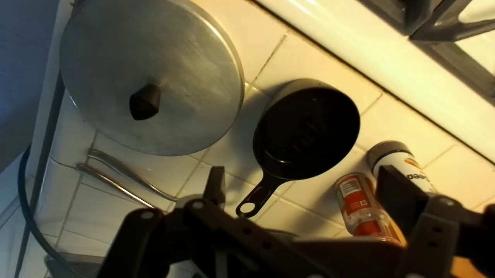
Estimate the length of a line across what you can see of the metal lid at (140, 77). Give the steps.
Real size ≈ 15.5 cm
Opposite edges: (62, 77), (243, 77)
Size in pixels = 243 - 62 = 181 px
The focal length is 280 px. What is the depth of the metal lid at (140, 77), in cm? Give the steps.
Depth = focal length · real size / size in pixels = 280 · 15.5 / 181 = 24.0 cm
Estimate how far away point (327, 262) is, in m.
0.09
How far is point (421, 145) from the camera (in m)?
0.31
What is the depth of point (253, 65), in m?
0.26
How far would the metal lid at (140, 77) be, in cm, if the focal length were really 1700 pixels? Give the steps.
Depth = focal length · real size / size in pixels = 1700 · 15.5 / 181 = 145.6 cm
